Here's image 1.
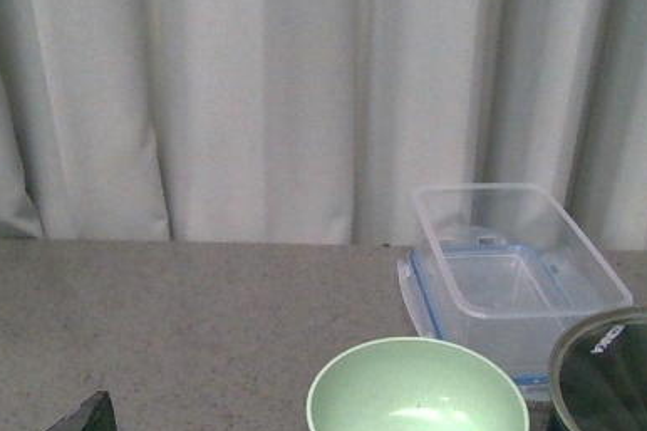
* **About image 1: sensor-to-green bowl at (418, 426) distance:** 0.464 m
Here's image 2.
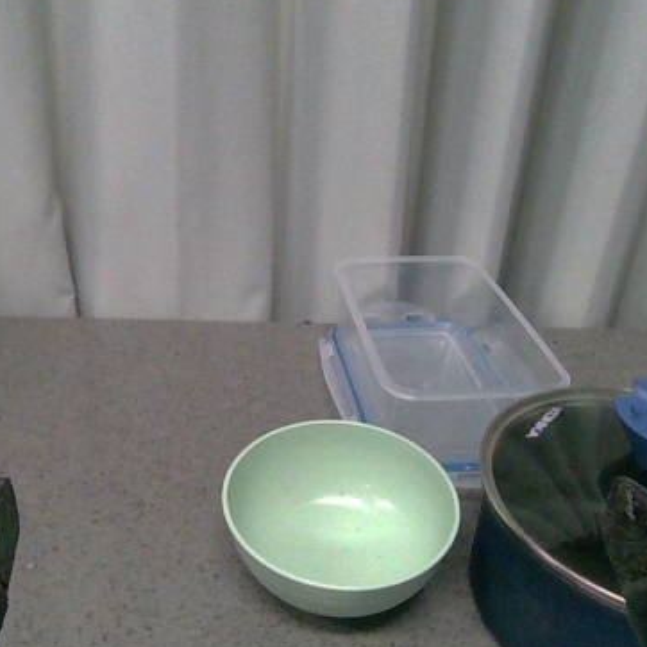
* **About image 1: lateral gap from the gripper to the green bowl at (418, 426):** 0.057 m to the right
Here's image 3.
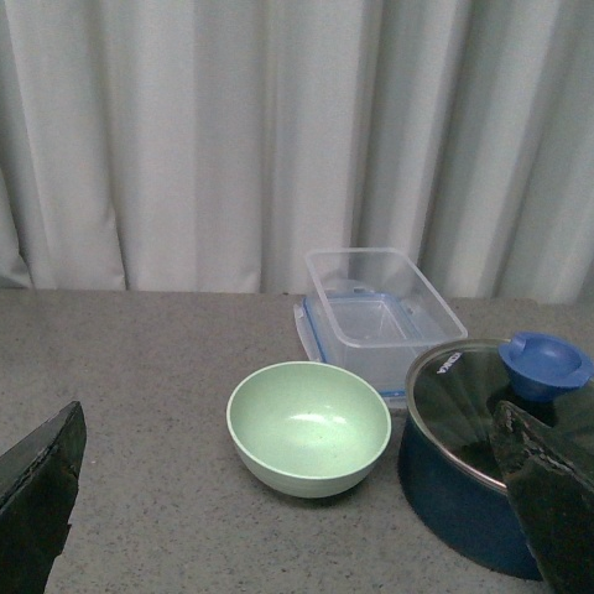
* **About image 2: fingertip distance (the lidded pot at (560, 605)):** 0.299 m
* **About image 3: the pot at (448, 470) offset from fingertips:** 0.138 m to the right, then 0.202 m down, then 0.162 m forward
